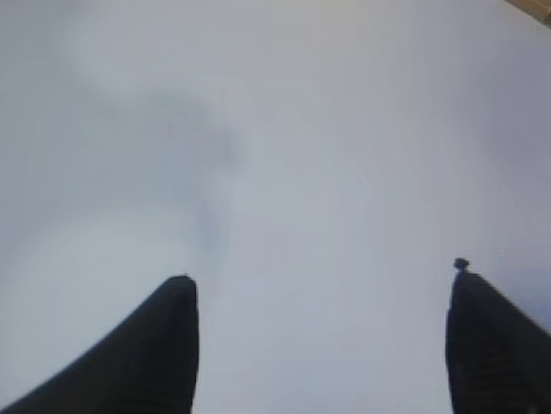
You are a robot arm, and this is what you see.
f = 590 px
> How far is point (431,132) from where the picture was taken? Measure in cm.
34.6
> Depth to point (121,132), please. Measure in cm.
34.9
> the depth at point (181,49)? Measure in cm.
34.9
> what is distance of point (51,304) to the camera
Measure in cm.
34.8
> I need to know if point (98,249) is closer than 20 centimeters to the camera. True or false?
false
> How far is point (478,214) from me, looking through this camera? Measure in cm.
34.5
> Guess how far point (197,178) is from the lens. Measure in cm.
34.8
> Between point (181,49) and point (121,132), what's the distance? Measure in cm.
6.0
